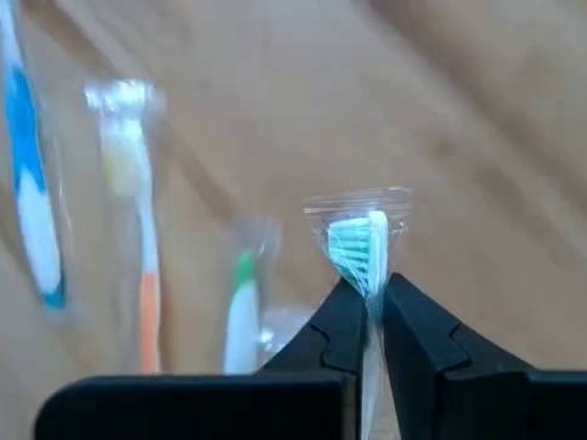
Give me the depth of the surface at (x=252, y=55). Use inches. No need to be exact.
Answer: Around 6 in
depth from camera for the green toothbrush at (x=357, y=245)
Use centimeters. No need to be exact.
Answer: Around 10 cm
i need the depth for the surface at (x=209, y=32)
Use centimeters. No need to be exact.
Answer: Around 16 cm
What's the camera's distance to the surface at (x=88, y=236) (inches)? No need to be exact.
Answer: Around 8 in
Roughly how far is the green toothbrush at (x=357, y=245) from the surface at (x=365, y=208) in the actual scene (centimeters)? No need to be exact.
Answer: Around 5 cm
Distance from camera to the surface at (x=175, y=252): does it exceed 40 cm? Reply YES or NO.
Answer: NO
